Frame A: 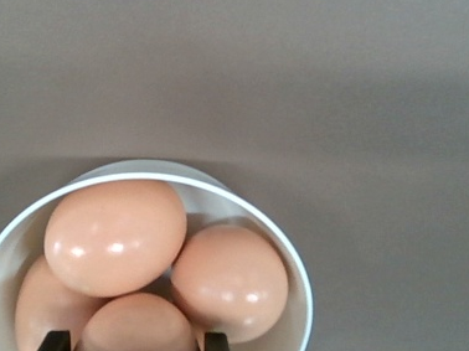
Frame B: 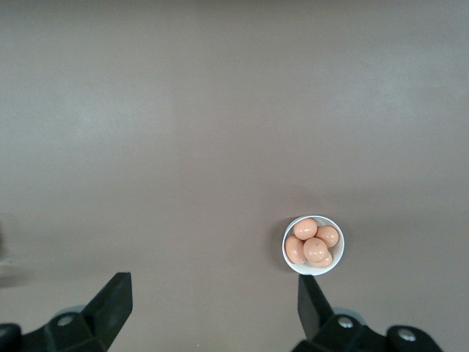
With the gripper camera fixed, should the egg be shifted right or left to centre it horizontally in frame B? left
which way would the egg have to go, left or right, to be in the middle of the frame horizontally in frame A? right
